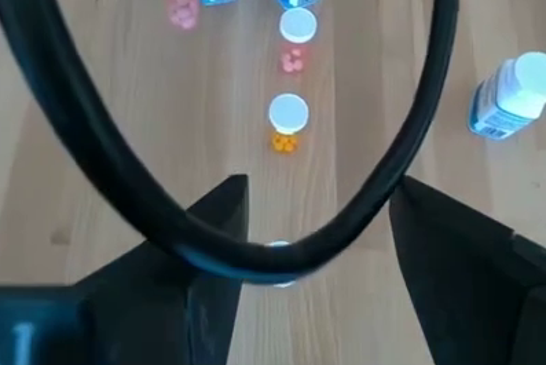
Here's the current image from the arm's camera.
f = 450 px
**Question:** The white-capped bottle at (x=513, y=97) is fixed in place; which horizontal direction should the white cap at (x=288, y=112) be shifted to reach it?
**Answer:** right

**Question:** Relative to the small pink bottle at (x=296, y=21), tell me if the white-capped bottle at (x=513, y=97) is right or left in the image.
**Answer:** right

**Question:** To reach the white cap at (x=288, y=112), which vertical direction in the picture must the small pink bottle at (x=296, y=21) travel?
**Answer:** down

